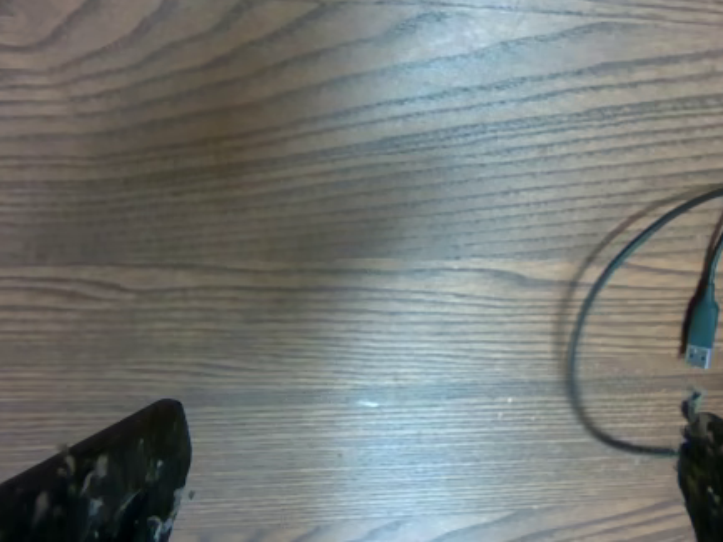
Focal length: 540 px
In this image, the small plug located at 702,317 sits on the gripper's right.
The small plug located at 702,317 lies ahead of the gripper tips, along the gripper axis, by 19.0 cm.
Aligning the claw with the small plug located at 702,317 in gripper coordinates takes 14.9 cm right and 10.3 cm down.
